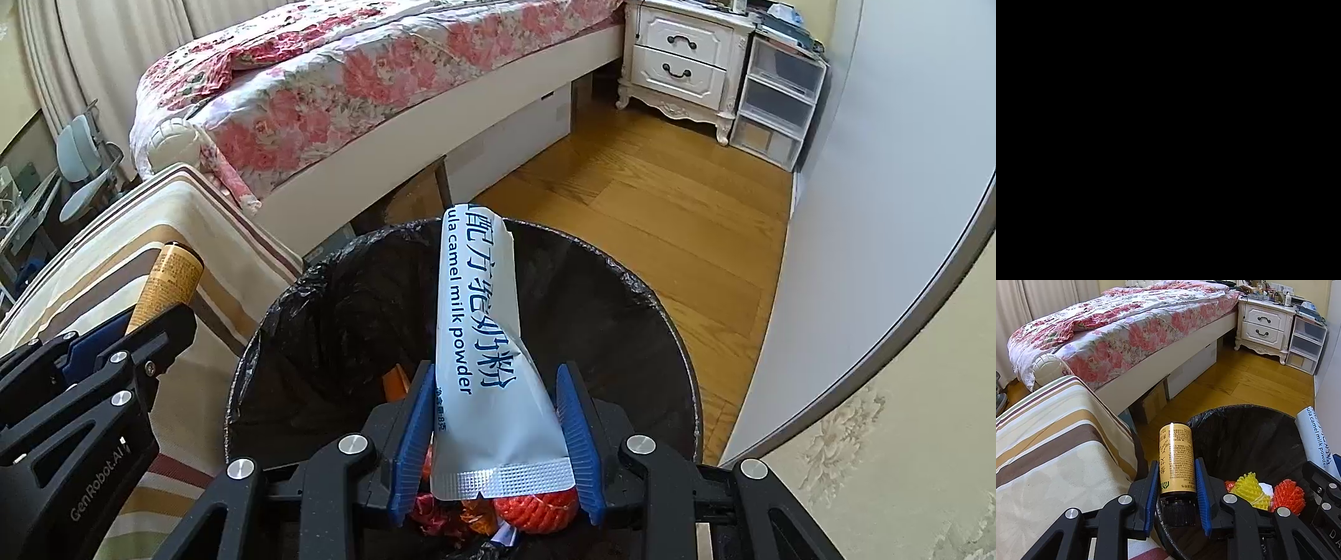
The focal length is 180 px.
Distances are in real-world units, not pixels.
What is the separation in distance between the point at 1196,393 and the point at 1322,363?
1.270m

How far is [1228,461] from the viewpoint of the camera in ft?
1.044

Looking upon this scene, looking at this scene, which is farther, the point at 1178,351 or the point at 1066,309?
the point at 1066,309

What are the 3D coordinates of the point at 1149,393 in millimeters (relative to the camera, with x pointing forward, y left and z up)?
(930, 103, 138)

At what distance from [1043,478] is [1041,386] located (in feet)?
1.426

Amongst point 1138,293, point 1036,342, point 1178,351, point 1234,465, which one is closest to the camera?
point 1234,465

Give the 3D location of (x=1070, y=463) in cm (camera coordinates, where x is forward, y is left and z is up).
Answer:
(15.4, 9.9, -4.3)

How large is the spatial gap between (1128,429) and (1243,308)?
5.032ft

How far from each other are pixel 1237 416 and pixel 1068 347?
1.776 ft

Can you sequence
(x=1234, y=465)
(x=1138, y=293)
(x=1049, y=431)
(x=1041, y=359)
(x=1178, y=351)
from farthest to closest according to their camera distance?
1. (x=1138, y=293)
2. (x=1178, y=351)
3. (x=1041, y=359)
4. (x=1234, y=465)
5. (x=1049, y=431)

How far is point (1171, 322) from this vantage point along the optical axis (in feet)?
2.558

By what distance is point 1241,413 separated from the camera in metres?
0.281

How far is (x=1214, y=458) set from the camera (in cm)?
31.7

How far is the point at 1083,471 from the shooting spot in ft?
0.488

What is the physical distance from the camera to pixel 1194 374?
1274mm

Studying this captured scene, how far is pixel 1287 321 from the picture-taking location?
1.094m

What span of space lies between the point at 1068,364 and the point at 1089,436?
0.429 m

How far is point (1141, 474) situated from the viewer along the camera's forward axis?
1.215 ft

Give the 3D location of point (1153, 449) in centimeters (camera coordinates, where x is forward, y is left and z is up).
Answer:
(92.4, 8.1, -15.1)

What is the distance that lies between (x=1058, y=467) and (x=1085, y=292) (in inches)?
126.43

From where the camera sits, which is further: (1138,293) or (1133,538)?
(1138,293)

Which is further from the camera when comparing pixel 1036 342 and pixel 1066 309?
pixel 1066 309

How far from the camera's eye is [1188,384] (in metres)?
1.270
